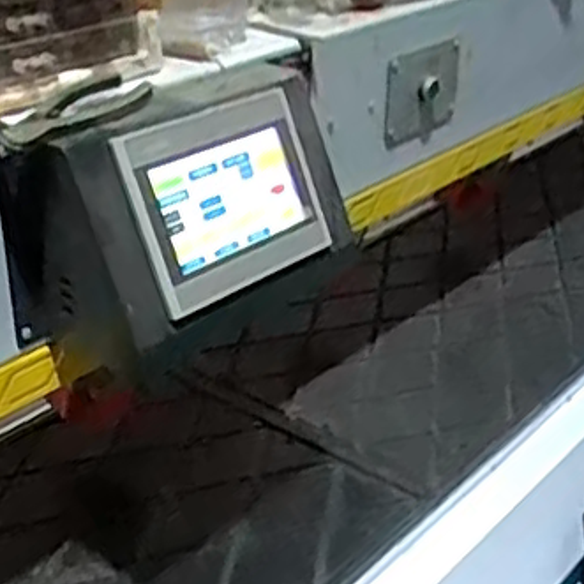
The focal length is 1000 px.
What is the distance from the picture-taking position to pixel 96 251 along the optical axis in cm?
75.6

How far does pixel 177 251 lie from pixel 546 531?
0.64 metres

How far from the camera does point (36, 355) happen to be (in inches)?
32.79

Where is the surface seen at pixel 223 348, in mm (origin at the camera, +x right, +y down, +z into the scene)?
(-87, 71, 1254)

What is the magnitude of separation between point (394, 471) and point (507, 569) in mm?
194

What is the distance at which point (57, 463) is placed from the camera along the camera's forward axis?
1119mm

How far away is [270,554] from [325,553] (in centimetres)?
5.7

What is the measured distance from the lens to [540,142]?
157.0cm

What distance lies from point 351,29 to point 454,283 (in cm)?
59.4

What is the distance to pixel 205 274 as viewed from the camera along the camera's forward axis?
82.6 centimetres

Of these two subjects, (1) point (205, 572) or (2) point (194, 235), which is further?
(1) point (205, 572)

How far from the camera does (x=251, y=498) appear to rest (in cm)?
113.5

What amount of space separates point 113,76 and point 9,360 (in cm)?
25.2

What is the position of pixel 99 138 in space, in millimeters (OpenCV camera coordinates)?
(-145, -116, 750)

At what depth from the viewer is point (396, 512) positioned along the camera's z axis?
1.08 meters

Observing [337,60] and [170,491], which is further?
[170,491]

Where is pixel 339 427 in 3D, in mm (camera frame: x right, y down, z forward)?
(57, 163, 1202)

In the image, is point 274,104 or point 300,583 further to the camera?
point 300,583

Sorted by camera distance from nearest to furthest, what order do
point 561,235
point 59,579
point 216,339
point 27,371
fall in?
1. point 27,371
2. point 59,579
3. point 216,339
4. point 561,235

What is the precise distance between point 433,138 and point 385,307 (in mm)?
355

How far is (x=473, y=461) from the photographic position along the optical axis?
119.1 centimetres

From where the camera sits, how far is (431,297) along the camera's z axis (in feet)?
4.92

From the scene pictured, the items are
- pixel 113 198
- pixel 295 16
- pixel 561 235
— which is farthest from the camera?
pixel 561 235
